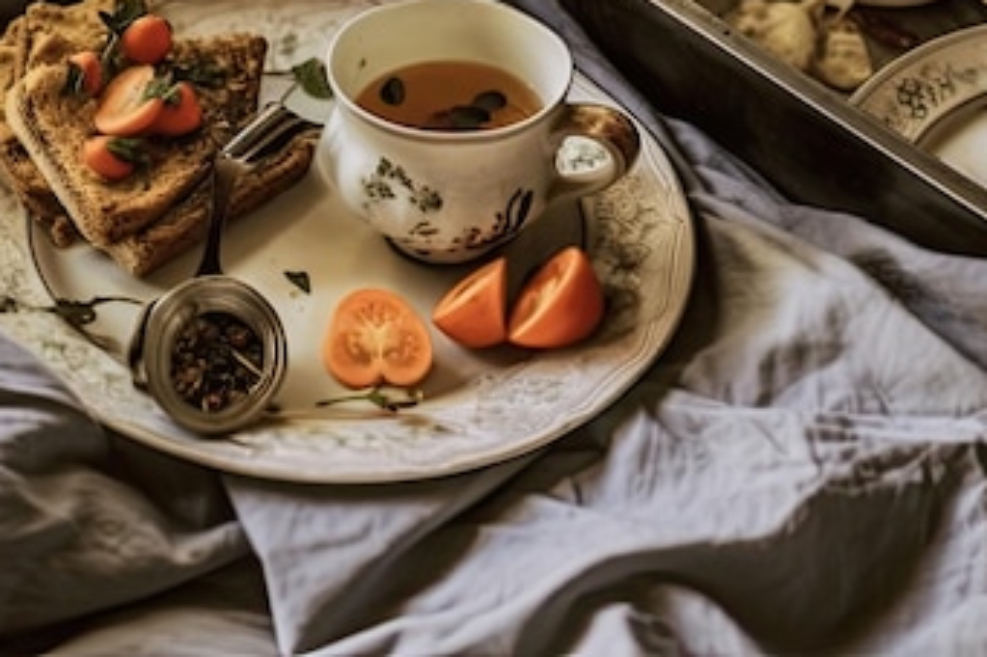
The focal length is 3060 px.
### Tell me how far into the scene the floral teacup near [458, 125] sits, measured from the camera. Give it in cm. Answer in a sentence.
The camera sees the floral teacup near [458, 125] at a depth of 106.7cm.

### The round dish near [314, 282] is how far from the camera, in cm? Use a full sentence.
The camera's distance to the round dish near [314, 282] comes out to 108.2cm.

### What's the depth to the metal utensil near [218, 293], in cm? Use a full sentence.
The camera's distance to the metal utensil near [218, 293] comes out to 104.1cm.

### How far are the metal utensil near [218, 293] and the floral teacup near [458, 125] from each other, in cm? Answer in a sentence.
The direct distance between the metal utensil near [218, 293] and the floral teacup near [458, 125] works out to 10.4cm.

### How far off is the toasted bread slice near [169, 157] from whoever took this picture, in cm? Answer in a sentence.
By my estimate, the toasted bread slice near [169, 157] is 109.1cm from the camera.

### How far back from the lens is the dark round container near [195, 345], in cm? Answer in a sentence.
The camera sees the dark round container near [195, 345] at a depth of 103.9cm.

